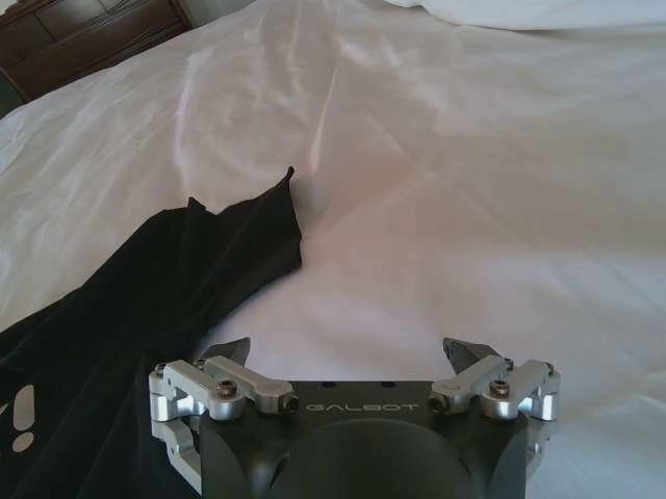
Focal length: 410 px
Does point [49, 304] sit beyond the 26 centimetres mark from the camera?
Yes

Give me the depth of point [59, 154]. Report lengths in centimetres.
77.3 centimetres

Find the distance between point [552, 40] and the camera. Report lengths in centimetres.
41.8 centimetres

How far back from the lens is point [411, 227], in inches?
12.0 inches

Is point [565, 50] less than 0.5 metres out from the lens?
Yes

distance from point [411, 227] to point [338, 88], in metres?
0.310 metres

